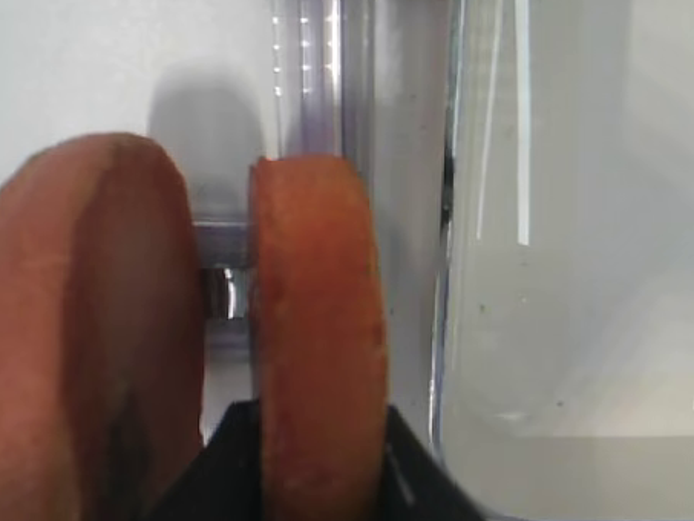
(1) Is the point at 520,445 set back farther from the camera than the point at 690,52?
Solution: Yes.
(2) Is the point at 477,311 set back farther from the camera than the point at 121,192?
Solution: Yes.
